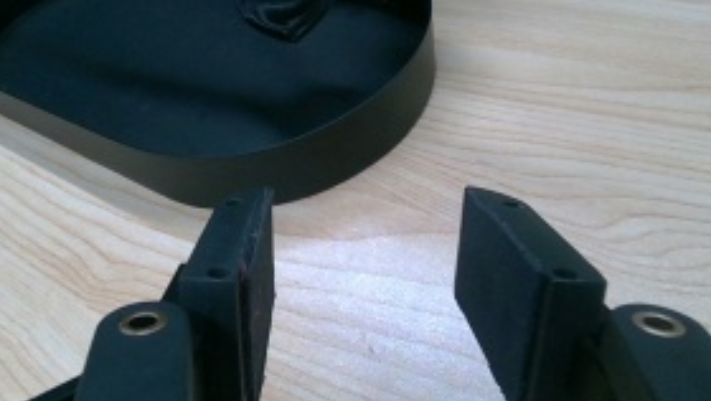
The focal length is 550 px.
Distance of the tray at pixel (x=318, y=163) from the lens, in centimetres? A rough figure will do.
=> Approximately 20 cm.
